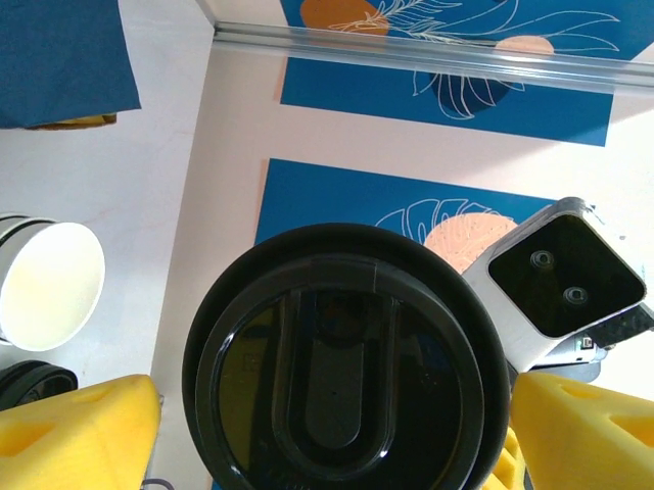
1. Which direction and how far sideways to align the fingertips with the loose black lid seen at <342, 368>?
Right: 0.2 cm.
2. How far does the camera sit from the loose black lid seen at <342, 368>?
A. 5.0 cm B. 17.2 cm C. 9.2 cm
C.
